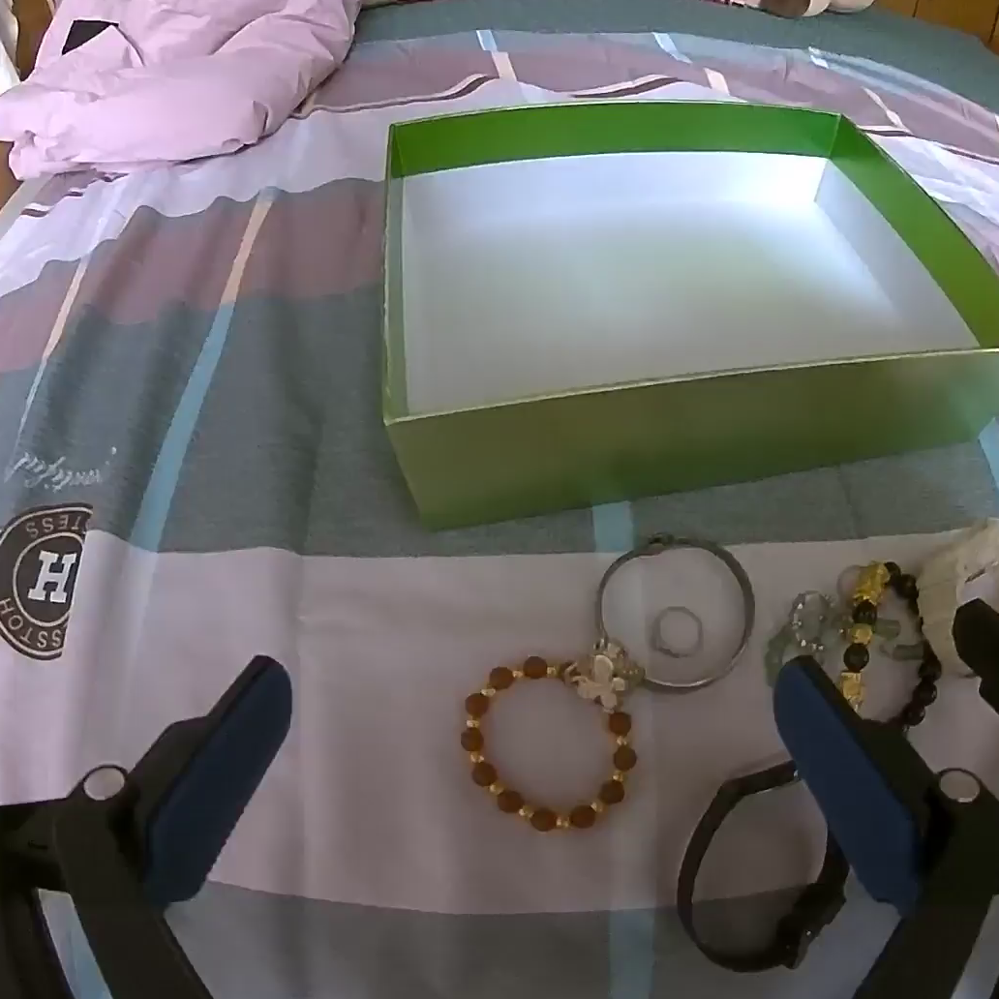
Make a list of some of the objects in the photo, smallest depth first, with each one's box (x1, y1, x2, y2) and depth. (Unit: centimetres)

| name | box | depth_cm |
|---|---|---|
| black watch band | [677, 761, 849, 973] | 14.9 |
| brown beaded bracelet | [460, 656, 637, 832] | 19.4 |
| black beaded bracelet | [838, 562, 942, 729] | 20.1 |

